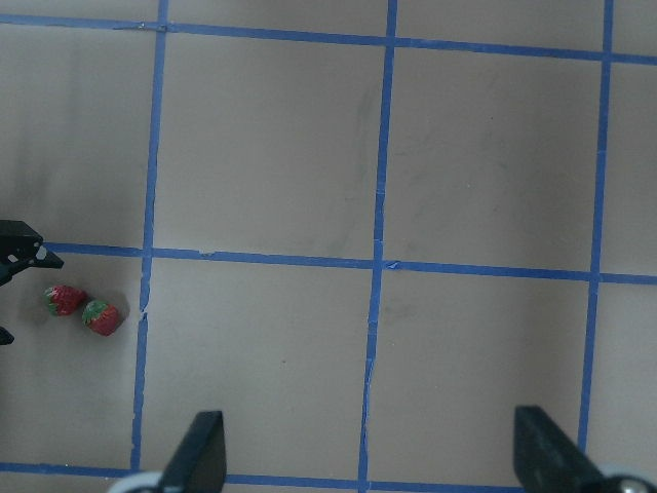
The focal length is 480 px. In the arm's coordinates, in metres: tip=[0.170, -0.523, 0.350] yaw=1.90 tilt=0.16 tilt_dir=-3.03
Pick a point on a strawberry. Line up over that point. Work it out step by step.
Strawberry: at (63, 298)
Where the gripper would land: (334, 318)
Gap right in the picture: about -0.273 m
Gap up in the picture: about 0.029 m
Picture right, in the arm's axes = (cos(yaw), sin(yaw)) = (cos(1.90), sin(1.90)) = (-0.323, 0.946)
Picture up, in the arm's axes = (-sin(yaw), cos(yaw)) = (-0.946, -0.323)
Move = gap right * picture right + gap up * picture up = -0.273 * (-0.323, 0.946) + 0.029 * (-0.946, -0.323) = (0.061, -0.268) m
New position = tip + move = (0.170, -0.523) + (0.061, -0.268) = (0.231, -0.791) m
Distance to move = sqrt(0.061^2 + (-0.268)^2) = 0.275 m
Lined up before moving (within 0.02 m)? 0.275 >= 0.02, so no
